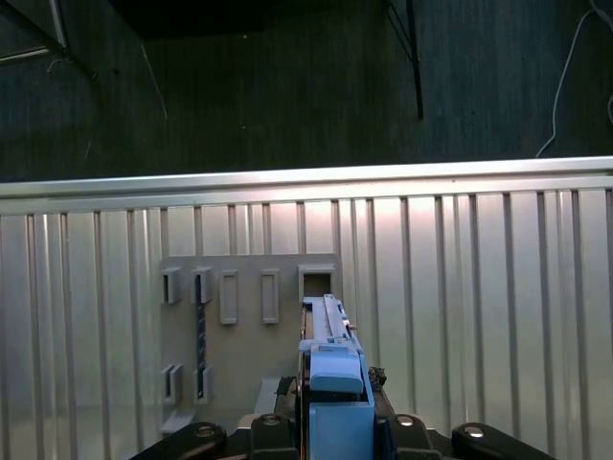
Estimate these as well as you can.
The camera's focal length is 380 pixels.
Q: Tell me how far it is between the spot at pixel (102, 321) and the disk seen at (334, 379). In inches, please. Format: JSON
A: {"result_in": 15.8}
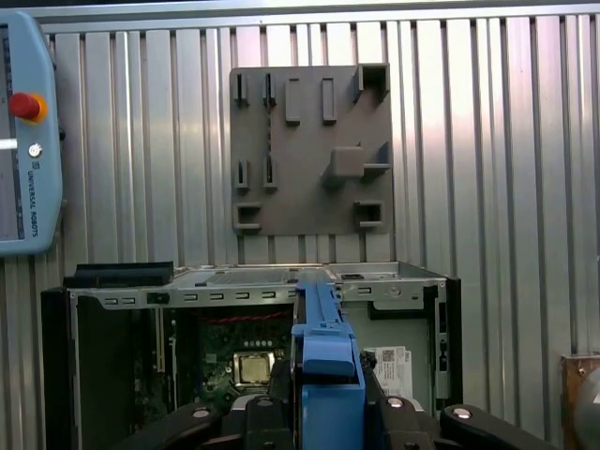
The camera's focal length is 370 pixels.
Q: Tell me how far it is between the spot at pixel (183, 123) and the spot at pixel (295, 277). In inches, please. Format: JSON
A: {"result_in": 10.5}
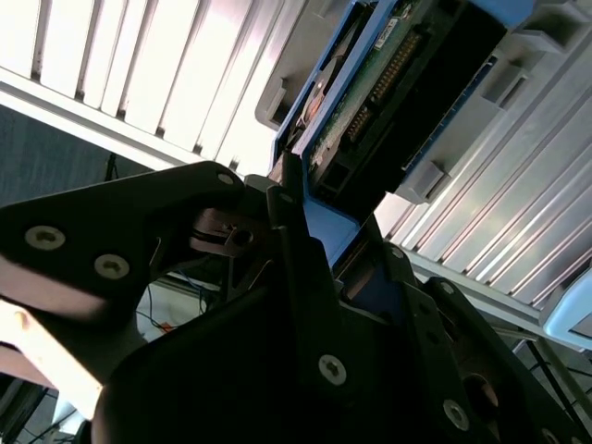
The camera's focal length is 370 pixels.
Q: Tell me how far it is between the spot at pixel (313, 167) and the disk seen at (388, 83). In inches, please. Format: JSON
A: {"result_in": 1.6}
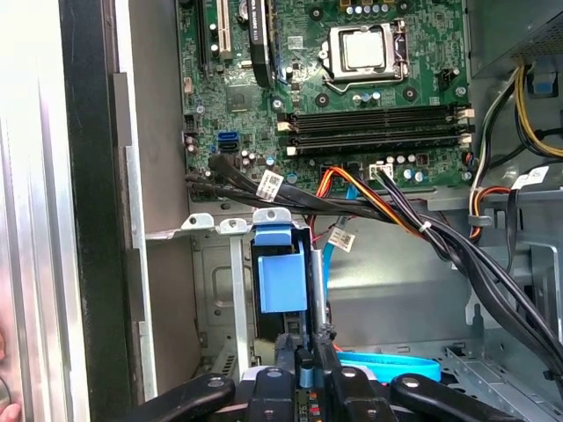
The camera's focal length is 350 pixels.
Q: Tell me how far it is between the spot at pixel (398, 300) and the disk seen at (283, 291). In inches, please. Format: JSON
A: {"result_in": 7.6}
